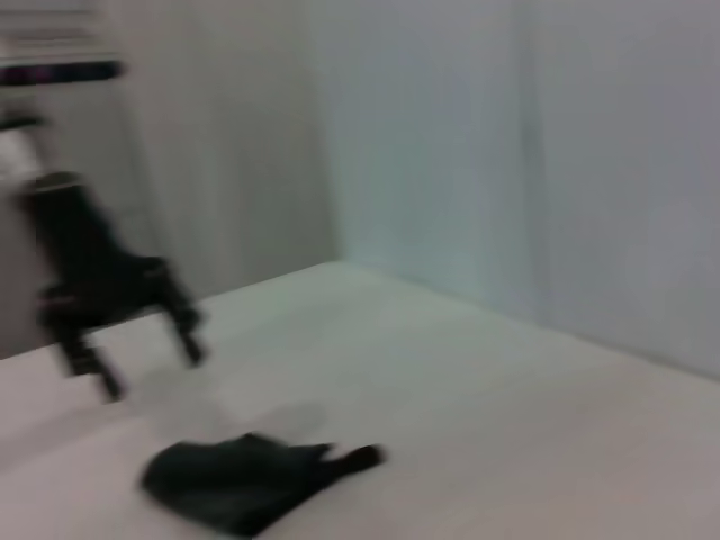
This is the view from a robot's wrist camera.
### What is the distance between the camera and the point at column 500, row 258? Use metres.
0.73

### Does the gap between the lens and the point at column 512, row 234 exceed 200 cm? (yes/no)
no

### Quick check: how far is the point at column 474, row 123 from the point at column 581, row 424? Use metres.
0.32

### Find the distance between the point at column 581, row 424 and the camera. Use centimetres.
55

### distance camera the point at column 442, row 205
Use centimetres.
78

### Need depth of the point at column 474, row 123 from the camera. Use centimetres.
70

